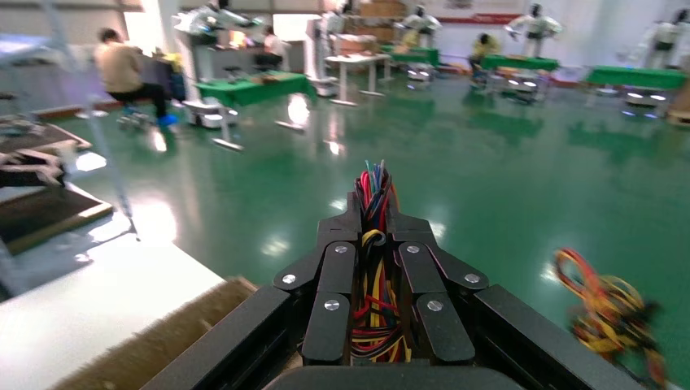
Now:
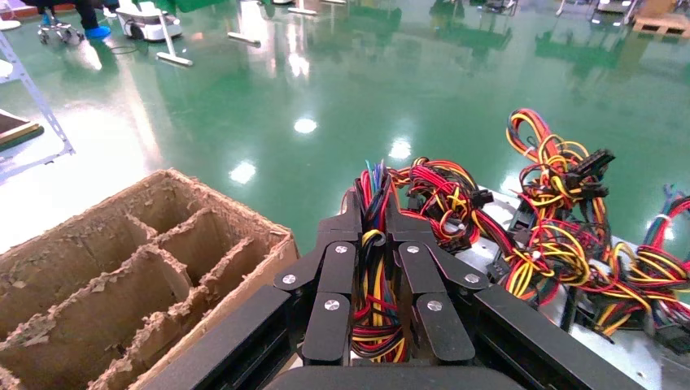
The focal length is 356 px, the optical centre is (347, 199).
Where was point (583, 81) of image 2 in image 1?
[620, 170]
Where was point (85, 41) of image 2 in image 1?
[155, 128]
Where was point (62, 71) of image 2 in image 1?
[132, 154]
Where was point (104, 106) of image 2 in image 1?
[163, 185]
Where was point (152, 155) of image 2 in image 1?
[198, 233]
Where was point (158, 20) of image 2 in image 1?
[217, 111]
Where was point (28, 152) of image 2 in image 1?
[98, 230]
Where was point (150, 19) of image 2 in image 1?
[210, 110]
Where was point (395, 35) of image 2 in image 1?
[429, 123]
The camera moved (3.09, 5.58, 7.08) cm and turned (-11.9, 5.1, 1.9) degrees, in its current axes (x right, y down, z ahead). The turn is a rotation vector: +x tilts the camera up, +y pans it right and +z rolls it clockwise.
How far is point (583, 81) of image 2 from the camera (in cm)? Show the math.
Match in image 1: (620, 170)
Lens distortion: small
Without the rotation = (620, 170) rotated by (11.9, -5.1, -1.9) degrees = (580, 89)
Shift in y = 89 - 81 = 8 px, too small to triangulate
Depth by eye ~ 344.7 cm
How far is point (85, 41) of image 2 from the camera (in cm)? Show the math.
Match in image 1: (155, 128)
Lens distortion: small
Without the rotation = (155, 128) rotated by (11.9, -5.1, -1.9) degrees = (93, 48)
Shift in x = 93 - 85 = 8 px, too small to triangulate
Depth by eye ~ 414.7 cm
